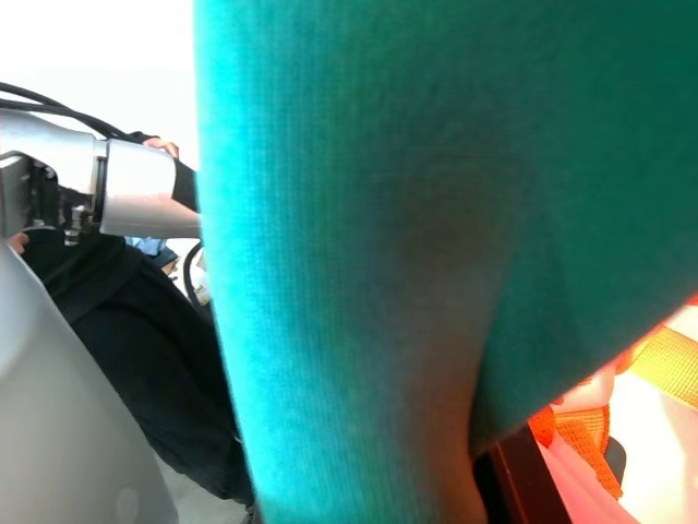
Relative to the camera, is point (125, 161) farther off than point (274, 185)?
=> yes
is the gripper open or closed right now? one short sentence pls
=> Can't tell, the gripper's jaws aren't clearly visible in this view.
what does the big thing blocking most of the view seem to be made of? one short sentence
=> It looks like woven or knitted fabric.
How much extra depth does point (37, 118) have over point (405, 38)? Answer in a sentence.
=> My estimate is 0.224 m.
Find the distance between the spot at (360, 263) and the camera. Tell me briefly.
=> Maybe 0.048 m.
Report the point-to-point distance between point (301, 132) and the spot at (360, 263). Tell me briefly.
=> Approximately 0.015 m.
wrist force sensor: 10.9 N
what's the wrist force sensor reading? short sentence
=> The wrist force sensor reads 10.9 N.
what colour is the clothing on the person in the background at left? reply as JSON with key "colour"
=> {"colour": "black"}
